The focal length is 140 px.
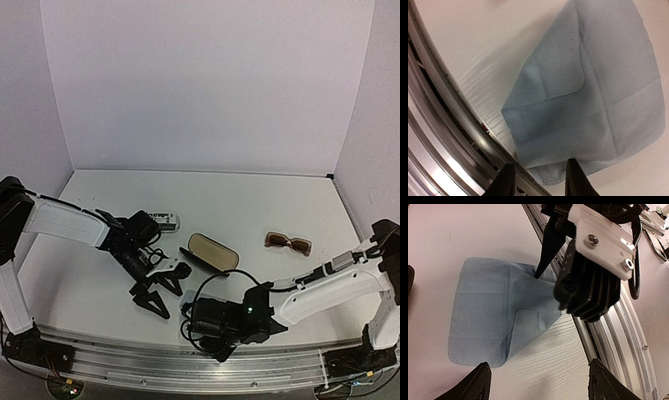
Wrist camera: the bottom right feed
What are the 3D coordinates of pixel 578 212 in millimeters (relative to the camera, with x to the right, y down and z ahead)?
(27, -54, 72)

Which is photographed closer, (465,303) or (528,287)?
(465,303)

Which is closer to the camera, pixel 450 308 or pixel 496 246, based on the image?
pixel 450 308

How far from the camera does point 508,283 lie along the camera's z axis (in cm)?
17.6

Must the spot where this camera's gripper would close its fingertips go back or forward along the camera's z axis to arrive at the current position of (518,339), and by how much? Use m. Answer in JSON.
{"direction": "forward", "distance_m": 0.057}

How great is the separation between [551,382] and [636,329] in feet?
0.53

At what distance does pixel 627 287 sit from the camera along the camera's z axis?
21.6 centimetres

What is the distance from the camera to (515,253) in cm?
19.8

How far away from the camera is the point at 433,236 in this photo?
0.576 feet

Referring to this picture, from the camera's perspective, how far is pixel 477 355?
0.13m

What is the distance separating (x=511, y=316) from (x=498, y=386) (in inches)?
3.18

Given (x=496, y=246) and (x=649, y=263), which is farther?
(x=649, y=263)

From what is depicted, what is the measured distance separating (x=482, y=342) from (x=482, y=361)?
22 millimetres

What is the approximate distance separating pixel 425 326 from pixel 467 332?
5.6 centimetres

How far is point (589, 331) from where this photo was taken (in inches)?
6.96

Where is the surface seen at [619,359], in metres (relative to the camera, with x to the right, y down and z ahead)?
(0.118, 0.084, 0.158)

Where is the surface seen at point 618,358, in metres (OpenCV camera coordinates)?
(0.118, 0.082, 0.158)

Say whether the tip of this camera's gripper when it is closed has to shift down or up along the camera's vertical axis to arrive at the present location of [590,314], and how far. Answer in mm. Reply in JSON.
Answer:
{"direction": "up", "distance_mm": 45}

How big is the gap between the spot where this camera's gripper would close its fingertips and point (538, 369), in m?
0.06

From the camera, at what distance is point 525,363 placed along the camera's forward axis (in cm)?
14.1

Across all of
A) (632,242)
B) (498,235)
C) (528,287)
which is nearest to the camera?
(632,242)

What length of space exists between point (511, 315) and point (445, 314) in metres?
0.08

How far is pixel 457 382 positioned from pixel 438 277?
0.431ft

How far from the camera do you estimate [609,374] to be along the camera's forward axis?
70 mm

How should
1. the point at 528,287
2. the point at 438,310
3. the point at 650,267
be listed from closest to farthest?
the point at 438,310
the point at 528,287
the point at 650,267

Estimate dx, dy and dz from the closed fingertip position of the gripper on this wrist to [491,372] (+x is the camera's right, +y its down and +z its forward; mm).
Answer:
(-34, 5, 3)

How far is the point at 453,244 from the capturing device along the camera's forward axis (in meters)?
0.18
